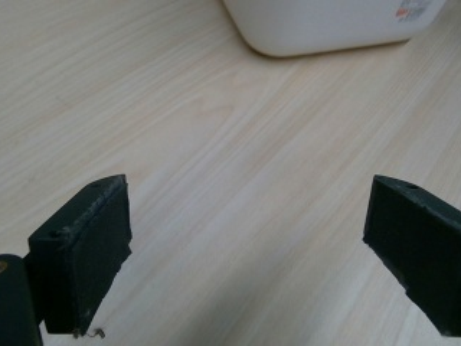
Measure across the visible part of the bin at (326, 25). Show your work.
True size ≈ 15.2 cm
Edge pixels: (238, 28), (424, 28)
Size in the image = 424 − 238 = 186 px
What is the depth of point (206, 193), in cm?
18.7
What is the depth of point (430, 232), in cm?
7.4
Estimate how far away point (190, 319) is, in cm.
15.0
